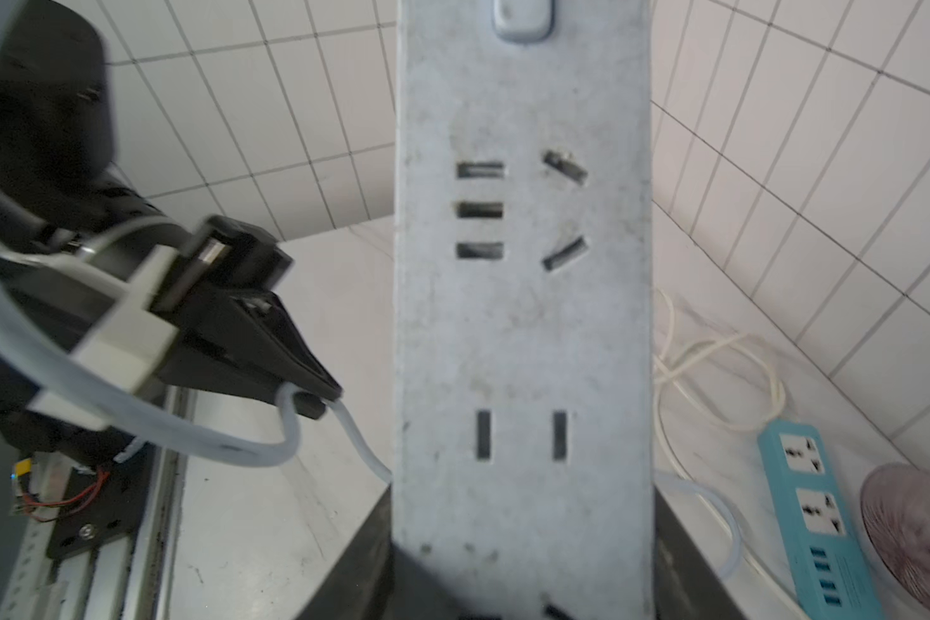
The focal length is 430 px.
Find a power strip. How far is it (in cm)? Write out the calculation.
Pixel: (835, 591)
Opposite edges: (783, 540), (850, 519)
Span in the image = sqrt((850 - 783)**2 + (540 - 519)**2) = 70 px
Physical span ~ 6.2 cm
Distance from the camera = focal length * physical span / span in the image = 430 * 6.2 / 70 = 38.1 cm
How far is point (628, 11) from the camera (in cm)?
7.3
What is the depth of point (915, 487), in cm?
38.6
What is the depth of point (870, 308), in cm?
45.2
